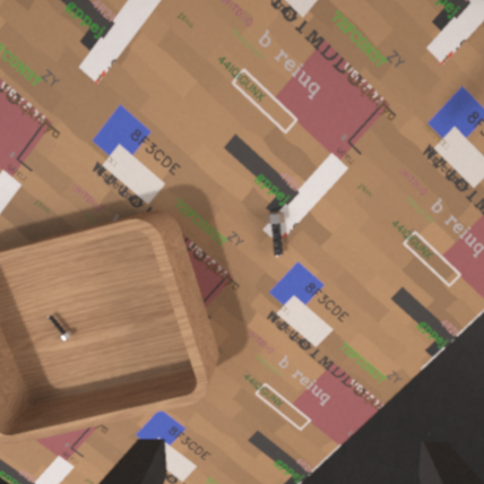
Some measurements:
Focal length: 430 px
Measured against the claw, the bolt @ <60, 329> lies left.
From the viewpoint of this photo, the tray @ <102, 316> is 0.357 m away.
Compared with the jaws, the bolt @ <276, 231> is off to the left.
